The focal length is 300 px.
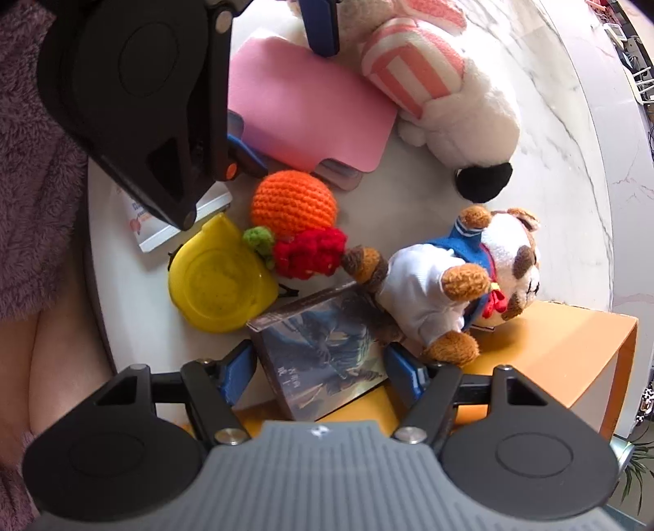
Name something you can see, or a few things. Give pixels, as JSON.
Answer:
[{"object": "dark photo book", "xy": [327, 355]}, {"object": "purple fleece sleeve", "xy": [32, 163]}, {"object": "white tube", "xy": [149, 219]}, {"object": "orange box", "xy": [551, 355]}]

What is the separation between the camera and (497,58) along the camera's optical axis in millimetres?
202

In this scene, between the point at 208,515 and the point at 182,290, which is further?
the point at 182,290

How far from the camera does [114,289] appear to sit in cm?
16.4

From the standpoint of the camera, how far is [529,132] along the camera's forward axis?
0.21 m

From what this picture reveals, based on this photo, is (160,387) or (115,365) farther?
(115,365)

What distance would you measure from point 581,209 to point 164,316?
1.223 ft

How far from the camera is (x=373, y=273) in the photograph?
0.14m

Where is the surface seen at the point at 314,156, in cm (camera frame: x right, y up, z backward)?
(-1.0, 7.0, -16.4)

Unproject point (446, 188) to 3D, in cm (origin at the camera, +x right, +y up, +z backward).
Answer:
(7.9, 6.2, -19.3)

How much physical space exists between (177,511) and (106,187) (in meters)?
0.20

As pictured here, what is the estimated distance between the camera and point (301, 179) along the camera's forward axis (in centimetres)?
15.0

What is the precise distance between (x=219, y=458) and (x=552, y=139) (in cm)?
33.4

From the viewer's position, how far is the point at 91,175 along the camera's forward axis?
154 millimetres

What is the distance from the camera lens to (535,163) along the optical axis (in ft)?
0.69

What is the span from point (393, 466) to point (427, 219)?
0.17m

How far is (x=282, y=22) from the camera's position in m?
0.17

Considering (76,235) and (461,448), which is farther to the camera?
(76,235)
